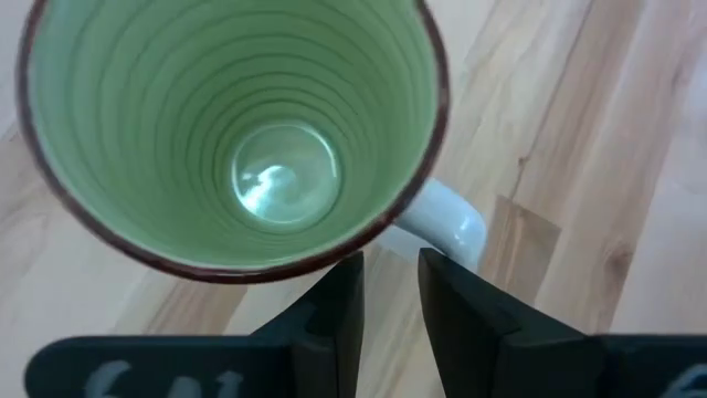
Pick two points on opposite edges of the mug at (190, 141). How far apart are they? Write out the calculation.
Real size ≈ 8.2 cm
Opposite edges: (28, 141), (441, 141)
Size in pixels = 441 − 28 = 413 px
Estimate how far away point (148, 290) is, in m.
0.160
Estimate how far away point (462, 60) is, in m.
0.202
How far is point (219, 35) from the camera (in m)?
0.108
